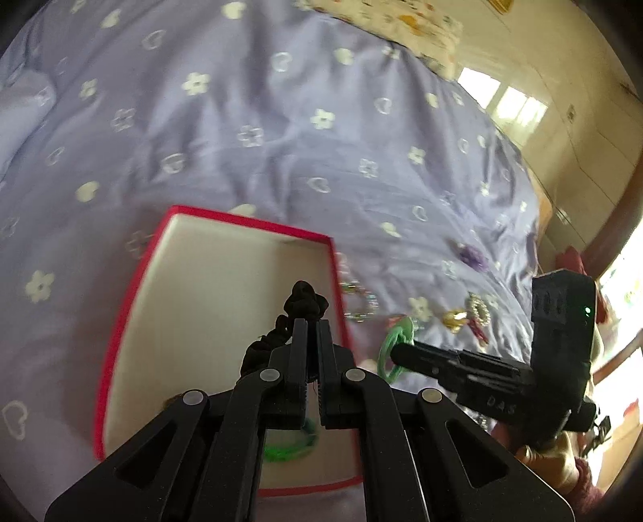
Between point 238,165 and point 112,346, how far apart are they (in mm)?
316

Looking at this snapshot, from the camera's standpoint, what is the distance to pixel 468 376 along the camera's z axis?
0.378ft

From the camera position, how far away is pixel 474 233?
0.598 m

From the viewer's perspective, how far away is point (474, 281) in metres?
0.439

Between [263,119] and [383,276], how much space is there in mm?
329

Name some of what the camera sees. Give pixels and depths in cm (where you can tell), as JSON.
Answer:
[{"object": "pearl bracelet", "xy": [478, 311]}, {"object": "red box", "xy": [123, 314], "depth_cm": 16.7}, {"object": "black scrunchie", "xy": [304, 302], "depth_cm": 14.5}, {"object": "purple scrunchie", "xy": [474, 257], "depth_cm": 46.2}, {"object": "green band", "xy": [291, 449]}, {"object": "green hair tie", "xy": [383, 354]}]

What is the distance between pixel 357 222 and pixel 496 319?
0.343 metres

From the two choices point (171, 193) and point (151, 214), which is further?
point (171, 193)

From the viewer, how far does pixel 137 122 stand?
11.24 inches

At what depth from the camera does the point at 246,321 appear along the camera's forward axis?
0.779 ft

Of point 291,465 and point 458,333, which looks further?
point 458,333

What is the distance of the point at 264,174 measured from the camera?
0.379 meters

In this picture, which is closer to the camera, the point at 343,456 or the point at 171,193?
the point at 343,456

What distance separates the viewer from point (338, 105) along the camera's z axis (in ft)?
1.334

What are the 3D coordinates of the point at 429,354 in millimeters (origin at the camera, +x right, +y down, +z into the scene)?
(84, 64, 153)

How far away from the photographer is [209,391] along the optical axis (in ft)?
0.584

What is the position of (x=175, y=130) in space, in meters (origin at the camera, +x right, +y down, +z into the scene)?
(-0.216, -0.215, 0.314)

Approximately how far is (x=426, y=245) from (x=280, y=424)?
0.445 metres
